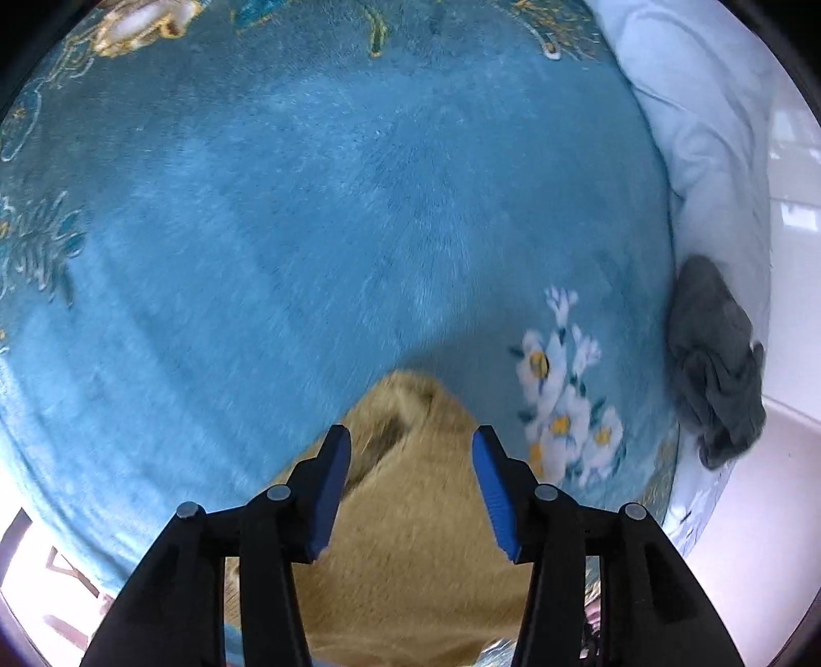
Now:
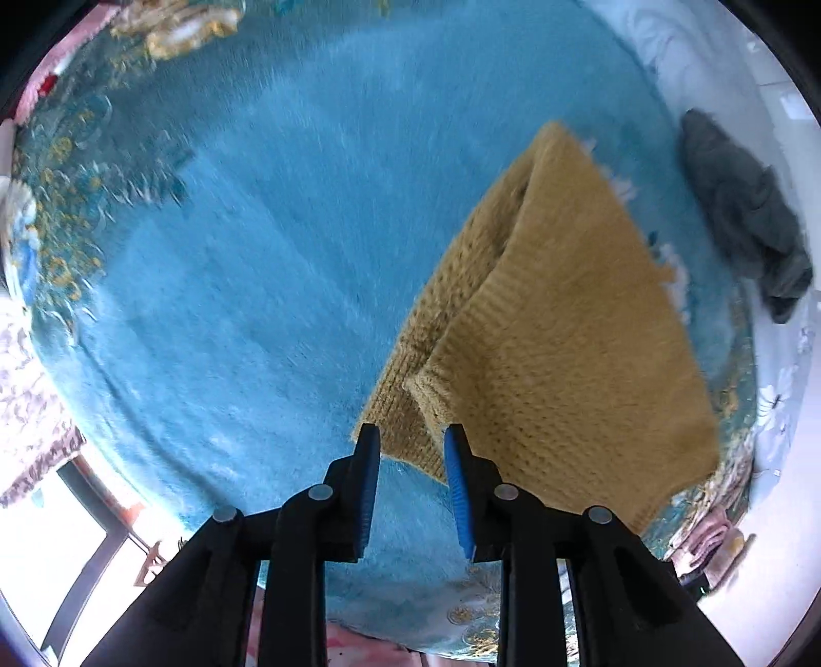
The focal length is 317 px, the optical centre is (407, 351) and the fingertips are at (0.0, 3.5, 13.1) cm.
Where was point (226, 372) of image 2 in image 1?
[125, 495]
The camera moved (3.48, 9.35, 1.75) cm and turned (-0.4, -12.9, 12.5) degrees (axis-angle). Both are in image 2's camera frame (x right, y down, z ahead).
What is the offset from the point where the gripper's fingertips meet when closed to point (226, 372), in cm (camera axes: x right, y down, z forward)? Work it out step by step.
In image 1: (125, 495)
Lens distortion: too large to triangulate
Depth by eye ≈ 17.4 cm
Right of the camera ≈ -11.3 cm
Down from the camera ≈ 1.3 cm
Offset = (right, down, depth) - fingertips = (-11.3, 1.3, 17.4) - (0.0, 3.5, 13.1) = (-11.3, -2.2, 4.3) cm
Would closing now pinch that exact spot? no
